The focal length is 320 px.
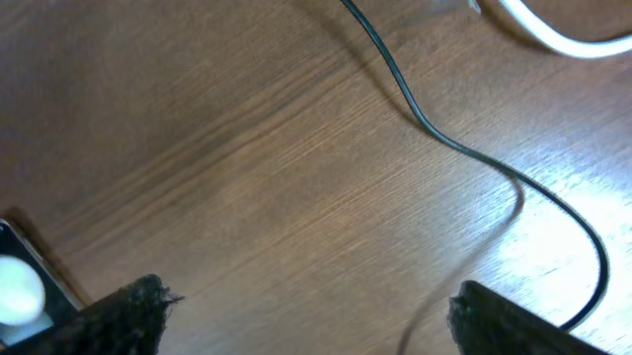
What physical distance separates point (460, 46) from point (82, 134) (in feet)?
0.95

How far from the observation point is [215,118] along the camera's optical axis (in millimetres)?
239

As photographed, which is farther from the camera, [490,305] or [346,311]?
[346,311]

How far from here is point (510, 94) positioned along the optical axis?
0.22m

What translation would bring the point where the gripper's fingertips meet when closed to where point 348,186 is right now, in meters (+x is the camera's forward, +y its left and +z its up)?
(0.140, -0.026, 0.027)

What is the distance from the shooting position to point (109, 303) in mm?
73

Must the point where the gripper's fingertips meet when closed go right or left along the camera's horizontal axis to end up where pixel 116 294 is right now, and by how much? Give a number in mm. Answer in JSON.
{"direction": "left", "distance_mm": 48}

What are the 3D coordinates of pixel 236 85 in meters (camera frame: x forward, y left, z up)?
(0.237, 0.057, 0.067)

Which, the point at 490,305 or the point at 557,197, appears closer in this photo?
the point at 490,305

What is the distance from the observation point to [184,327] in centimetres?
25.1

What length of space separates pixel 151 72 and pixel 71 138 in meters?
0.08

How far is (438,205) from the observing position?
23.1 cm

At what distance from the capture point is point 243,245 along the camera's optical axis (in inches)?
9.58

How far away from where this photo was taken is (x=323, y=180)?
23.6cm

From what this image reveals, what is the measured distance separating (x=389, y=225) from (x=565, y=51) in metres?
0.17

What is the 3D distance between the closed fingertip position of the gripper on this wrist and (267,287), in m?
0.16

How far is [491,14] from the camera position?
0.722 feet

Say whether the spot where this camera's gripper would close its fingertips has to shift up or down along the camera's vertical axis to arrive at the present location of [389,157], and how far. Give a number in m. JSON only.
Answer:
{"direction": "up", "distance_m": 0.049}

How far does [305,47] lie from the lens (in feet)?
0.76

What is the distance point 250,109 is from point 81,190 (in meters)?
0.15

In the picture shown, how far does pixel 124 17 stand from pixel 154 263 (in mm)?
190

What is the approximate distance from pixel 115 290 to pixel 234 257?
10.2cm

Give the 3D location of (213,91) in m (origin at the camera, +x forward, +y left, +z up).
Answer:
(0.238, 0.074, 0.063)

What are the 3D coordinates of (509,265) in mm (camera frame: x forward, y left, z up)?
(231, -142, -65)
